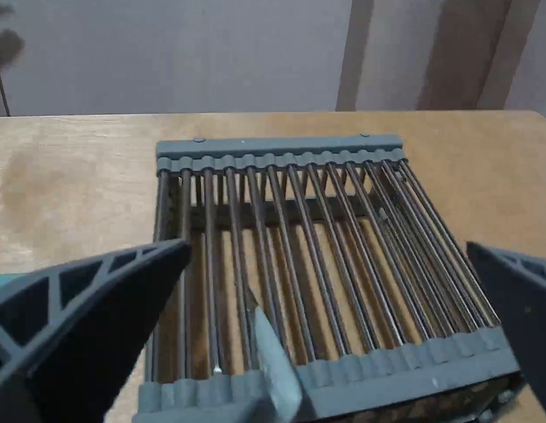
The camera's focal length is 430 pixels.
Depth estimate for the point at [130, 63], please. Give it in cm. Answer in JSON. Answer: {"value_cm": 161.2}
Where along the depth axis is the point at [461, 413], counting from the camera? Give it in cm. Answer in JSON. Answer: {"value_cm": 27.2}
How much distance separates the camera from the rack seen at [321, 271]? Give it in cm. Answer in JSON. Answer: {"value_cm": 27.3}
